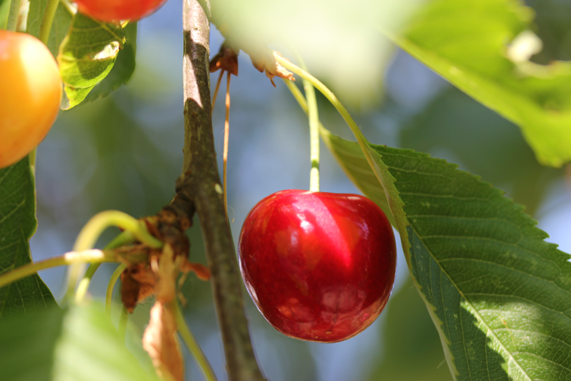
* **spatial distance the sunlit leaf located at [87, 56] to the long green stem located at [311, 128]:** 4 cm
* **the ripe red cherry located at [318, 263] depth value:** 10 cm
* **distance from camera to the sunlit leaf located at [87, 56]:** 10 cm
* **the spot at pixel [309, 302] distance to camera:** 10 cm
* **farther target (the spot at pixel [321, 42], the cherry stem located at [226, 142]):** the cherry stem located at [226, 142]
* **the long green stem located at [311, 128] depth from viewpoint:** 11 cm
* **camera range to the spot at pixel [194, 52]:** 10 cm
* **camera range to the spot at pixel [254, 253]:** 10 cm
